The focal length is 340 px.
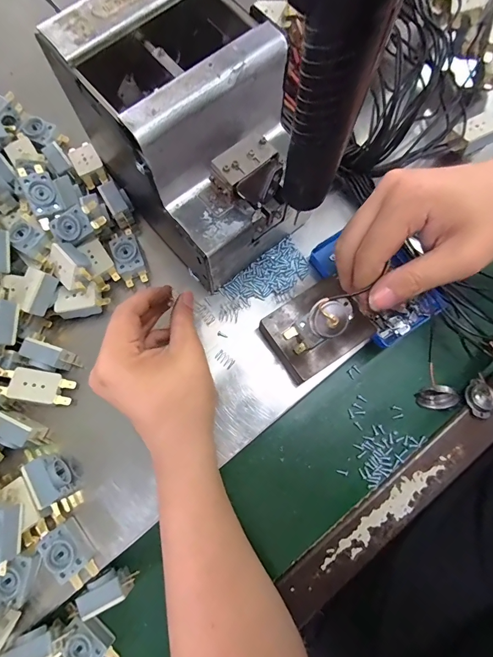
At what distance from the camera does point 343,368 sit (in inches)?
13.22

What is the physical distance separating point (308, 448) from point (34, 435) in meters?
0.24

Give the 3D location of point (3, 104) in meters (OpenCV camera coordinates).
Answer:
(-0.259, -0.237, 0.356)

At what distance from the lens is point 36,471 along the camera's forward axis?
0.859 ft

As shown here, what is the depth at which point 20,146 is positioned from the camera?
345 millimetres

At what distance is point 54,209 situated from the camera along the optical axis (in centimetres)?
31.5

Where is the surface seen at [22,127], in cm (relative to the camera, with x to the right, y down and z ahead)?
(-23.8, -21.2, 35.7)

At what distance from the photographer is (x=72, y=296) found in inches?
12.06

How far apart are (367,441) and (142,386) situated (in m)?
0.21

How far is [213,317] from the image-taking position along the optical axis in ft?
1.06

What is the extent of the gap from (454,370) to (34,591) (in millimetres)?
422

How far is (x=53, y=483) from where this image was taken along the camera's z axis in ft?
0.86

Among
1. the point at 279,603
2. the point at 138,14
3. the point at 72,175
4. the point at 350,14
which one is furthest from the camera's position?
the point at 72,175

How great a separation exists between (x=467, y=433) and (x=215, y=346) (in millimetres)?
247

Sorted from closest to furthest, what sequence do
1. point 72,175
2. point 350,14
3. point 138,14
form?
point 350,14
point 138,14
point 72,175

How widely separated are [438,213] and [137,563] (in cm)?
35.2

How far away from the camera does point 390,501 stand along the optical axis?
30.6cm

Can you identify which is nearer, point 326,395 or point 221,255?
point 221,255

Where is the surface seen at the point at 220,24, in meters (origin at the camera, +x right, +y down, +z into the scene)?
(-0.020, -0.232, 0.265)

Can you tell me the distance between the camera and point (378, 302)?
0.22 m

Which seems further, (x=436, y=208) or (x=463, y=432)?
(x=463, y=432)

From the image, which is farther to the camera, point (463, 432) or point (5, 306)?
point (463, 432)

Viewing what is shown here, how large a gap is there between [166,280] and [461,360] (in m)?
0.32
